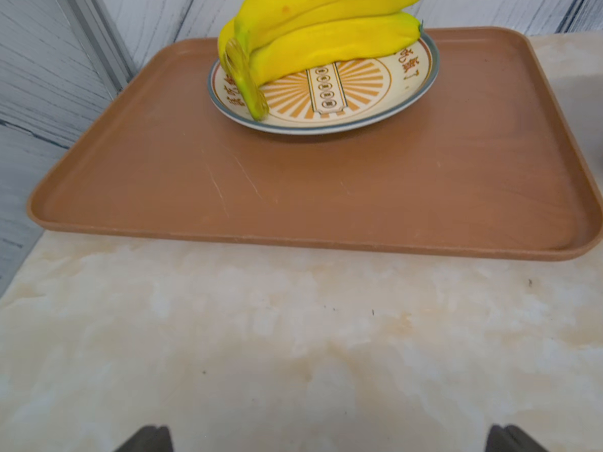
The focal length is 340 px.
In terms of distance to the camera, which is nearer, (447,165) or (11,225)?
(447,165)

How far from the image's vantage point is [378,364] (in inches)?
6.33

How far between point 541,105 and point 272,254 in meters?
0.241

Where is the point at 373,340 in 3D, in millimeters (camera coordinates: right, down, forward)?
(37, 54, 168)

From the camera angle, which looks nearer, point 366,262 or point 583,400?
point 583,400

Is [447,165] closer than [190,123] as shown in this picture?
Yes

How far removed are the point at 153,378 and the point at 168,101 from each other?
0.263m

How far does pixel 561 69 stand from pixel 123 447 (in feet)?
1.343

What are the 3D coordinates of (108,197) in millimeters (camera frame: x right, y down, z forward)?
(-140, -19, 256)

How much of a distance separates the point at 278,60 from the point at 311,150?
82 millimetres

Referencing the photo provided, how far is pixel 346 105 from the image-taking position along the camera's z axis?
0.874ft

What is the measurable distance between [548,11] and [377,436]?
41.0 centimetres

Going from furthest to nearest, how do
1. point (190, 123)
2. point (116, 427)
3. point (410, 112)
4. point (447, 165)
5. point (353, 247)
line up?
point (190, 123) > point (410, 112) > point (447, 165) > point (353, 247) > point (116, 427)

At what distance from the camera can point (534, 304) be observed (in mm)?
168

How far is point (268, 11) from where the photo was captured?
0.906 ft

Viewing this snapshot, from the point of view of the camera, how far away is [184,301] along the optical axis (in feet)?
0.649

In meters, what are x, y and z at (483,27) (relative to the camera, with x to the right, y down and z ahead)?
(0.186, -0.189, 0.347)

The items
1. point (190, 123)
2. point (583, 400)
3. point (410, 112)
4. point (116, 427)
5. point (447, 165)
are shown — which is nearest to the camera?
point (583, 400)

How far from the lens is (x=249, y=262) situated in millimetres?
208

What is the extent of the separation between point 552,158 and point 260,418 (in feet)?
0.780

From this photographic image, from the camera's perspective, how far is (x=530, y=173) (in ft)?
0.714

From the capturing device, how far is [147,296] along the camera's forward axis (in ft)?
0.668

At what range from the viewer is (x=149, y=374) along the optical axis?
0.570 ft
